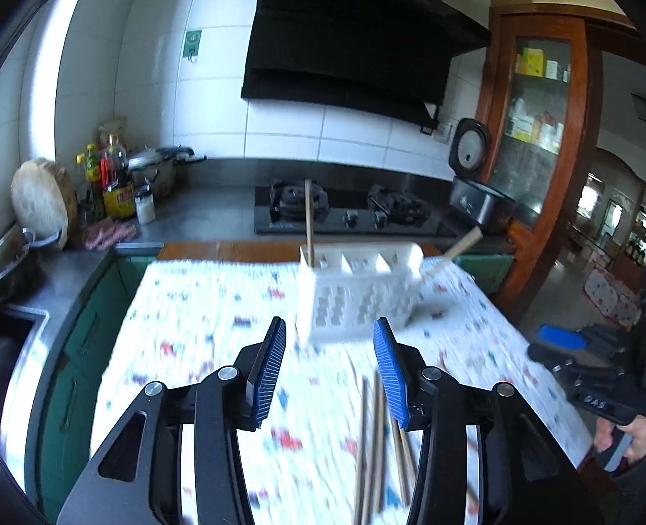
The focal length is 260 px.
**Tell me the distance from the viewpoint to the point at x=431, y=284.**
22.4 inches

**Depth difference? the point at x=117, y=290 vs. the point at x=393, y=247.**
6.9 inches

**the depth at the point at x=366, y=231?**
31.9 inches

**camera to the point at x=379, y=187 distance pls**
41.3 inches

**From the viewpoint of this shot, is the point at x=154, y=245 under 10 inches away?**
no

